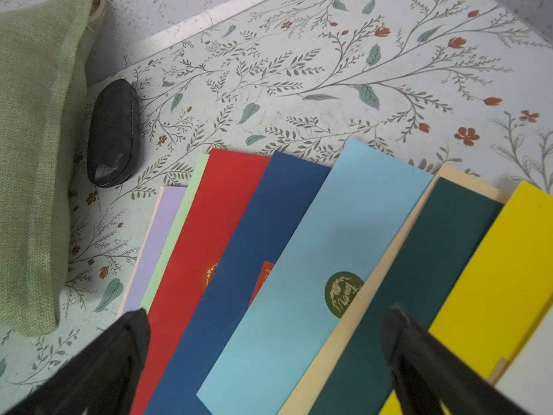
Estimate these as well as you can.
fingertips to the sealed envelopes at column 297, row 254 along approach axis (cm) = 10.2
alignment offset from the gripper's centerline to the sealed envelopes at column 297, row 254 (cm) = right by 2.6; down by 5.7
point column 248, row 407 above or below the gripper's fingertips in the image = below
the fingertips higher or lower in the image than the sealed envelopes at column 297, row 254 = lower
